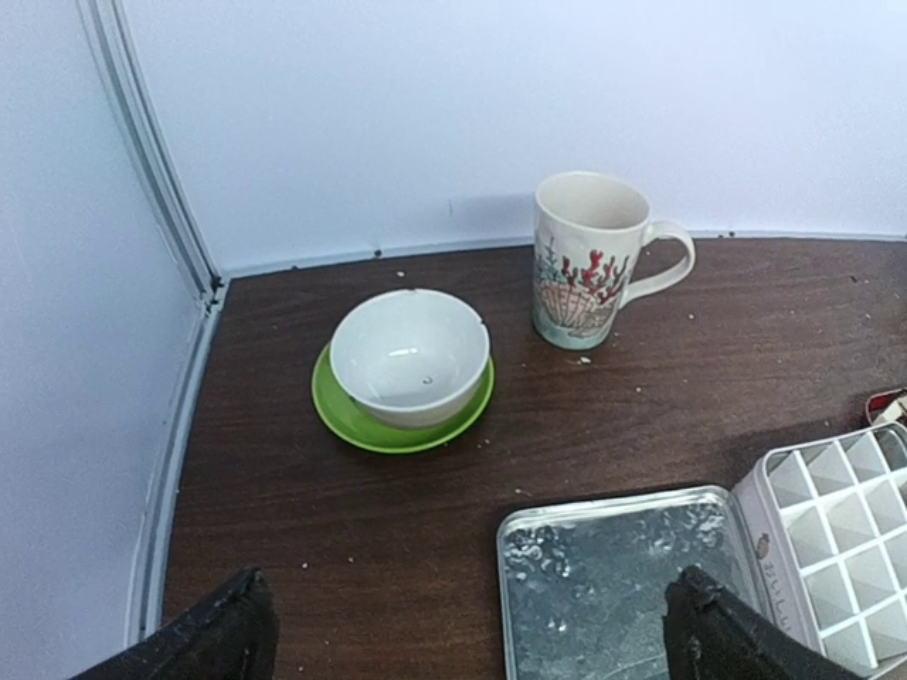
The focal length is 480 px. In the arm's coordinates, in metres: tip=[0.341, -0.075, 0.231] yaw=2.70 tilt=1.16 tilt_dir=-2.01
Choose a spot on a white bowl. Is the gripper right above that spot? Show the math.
White bowl: pixel (411, 347)
Where the gripper would land: (474, 673)
Offset right in the picture ~ -0.052 m
Offset up in the picture ~ 0.246 m
Picture right, in the arm's axes = (cos(yaw), sin(yaw)) = (cos(2.70), sin(2.70)) = (-0.904, 0.427)
Picture up, in the arm's axes = (-sin(yaw), cos(yaw)) = (-0.427, -0.904)
Move = offset right * picture right + offset up * picture up = -0.052 * (-0.904, 0.427) + 0.246 * (-0.427, -0.904) = (-0.058, -0.245) m
Target = tip + move = (0.341, -0.075) + (-0.058, -0.245) = (0.283, -0.320) m
Distance to move = sqrt((-0.058)**2 + (-0.245)**2) = 0.252 m
Lined up (within 0.02 m)? 0.252 >= 0.02, so no
